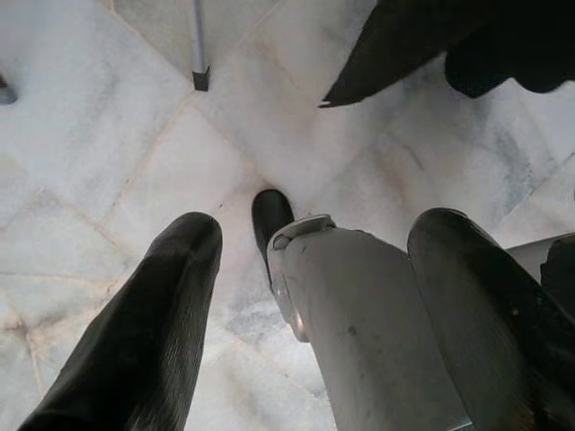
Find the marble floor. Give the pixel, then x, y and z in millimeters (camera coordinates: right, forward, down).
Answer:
(100, 135), at (-312, 596, -129)

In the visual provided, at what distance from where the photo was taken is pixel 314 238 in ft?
0.95

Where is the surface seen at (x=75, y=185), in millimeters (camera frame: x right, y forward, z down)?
(-357, 603, -47)

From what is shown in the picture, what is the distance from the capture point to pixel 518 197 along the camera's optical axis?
0.68 meters

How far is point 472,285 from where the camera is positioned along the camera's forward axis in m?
0.07

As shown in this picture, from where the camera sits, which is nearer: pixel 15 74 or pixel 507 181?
pixel 15 74

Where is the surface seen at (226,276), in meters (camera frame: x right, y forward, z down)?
(-0.112, 0.644, 0.109)

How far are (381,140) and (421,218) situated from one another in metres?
0.57

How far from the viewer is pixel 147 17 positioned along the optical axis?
0.58 m

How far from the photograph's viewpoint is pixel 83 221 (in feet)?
2.01

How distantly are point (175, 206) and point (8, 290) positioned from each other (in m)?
0.32

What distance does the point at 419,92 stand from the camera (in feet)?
2.10

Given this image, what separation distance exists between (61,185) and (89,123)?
11.3 centimetres

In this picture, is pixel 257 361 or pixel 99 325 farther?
pixel 257 361

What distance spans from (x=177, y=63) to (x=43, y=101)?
0.726 feet

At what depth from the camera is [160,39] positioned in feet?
1.92

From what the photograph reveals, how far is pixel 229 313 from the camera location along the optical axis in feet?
2.14
